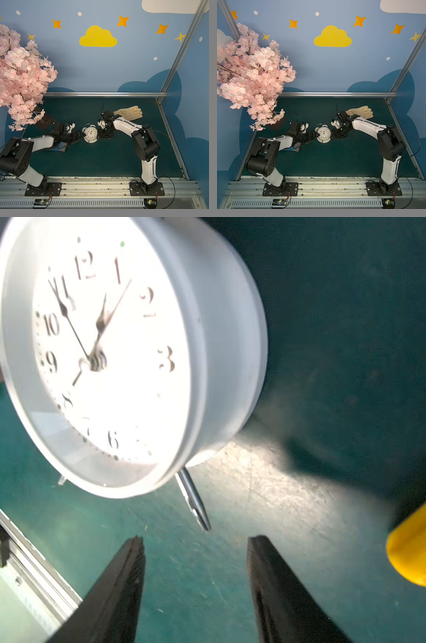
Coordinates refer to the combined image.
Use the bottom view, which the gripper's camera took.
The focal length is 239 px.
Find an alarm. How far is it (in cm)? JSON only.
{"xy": [115, 357], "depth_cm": 8.9}
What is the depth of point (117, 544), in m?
0.20
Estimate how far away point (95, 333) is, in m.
0.09
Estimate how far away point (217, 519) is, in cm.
14.5
